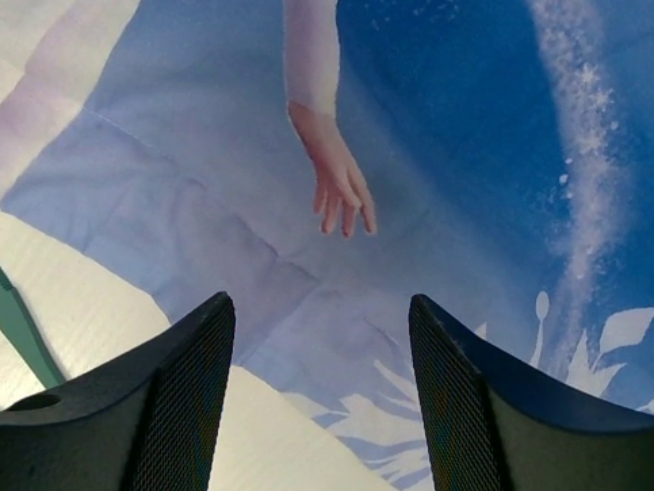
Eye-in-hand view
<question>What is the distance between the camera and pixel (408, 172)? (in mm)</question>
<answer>Pixel (408, 172) sits about 168 millimeters away.</answer>
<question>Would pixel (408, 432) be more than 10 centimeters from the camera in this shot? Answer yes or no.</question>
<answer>yes</answer>
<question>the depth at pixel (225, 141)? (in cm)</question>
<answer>I'd say 16.9 centimeters.</answer>
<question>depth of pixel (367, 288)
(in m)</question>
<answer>0.192 meters from the camera.</answer>
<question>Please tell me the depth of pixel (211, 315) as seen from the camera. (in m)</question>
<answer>0.126 meters.</answer>
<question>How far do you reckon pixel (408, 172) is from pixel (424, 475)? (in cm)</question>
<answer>Roughly 13.9 centimeters in a straight line.</answer>
